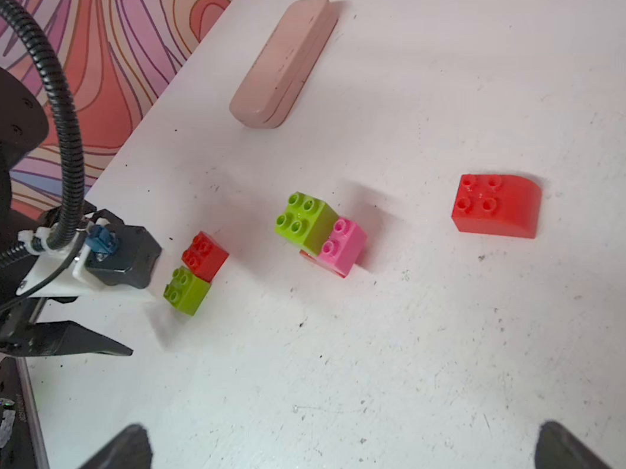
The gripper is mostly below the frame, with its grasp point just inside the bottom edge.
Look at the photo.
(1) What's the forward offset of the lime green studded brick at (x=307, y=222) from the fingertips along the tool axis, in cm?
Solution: Around 17.6 centimetres
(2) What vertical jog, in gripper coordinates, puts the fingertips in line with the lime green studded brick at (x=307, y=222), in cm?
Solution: Down 3.4 centimetres
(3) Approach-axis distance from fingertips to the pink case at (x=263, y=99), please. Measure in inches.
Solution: Around 14.9 inches
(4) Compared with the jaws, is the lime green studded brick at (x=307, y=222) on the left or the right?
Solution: Left
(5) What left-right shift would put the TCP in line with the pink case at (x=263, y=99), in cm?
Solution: Left 9.3 centimetres
